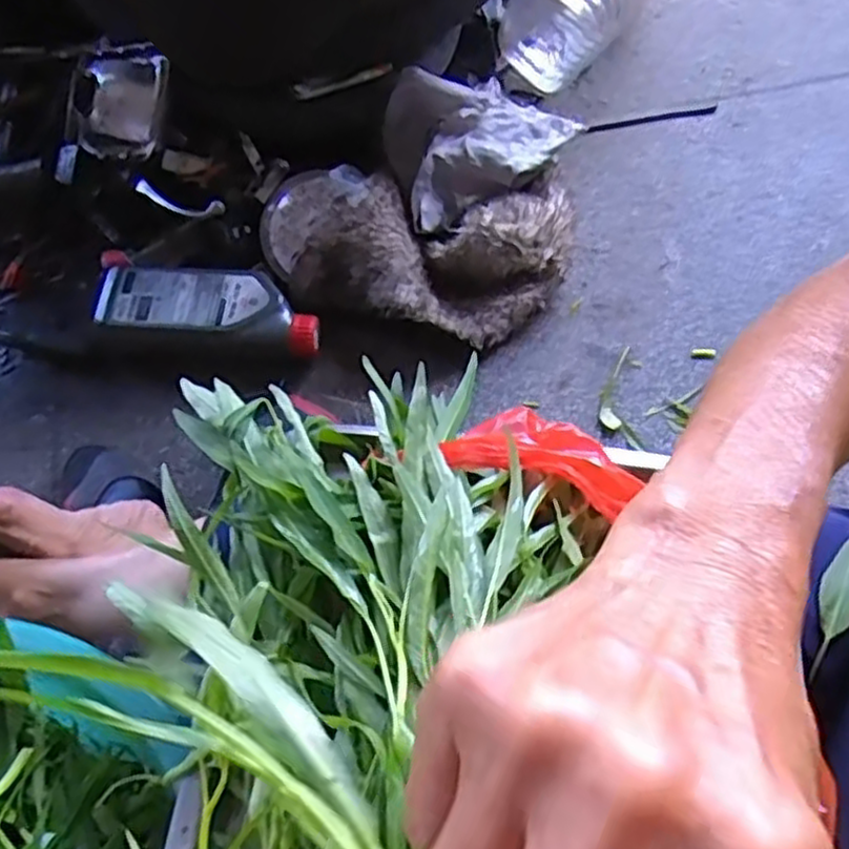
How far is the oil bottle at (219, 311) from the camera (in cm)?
83.3
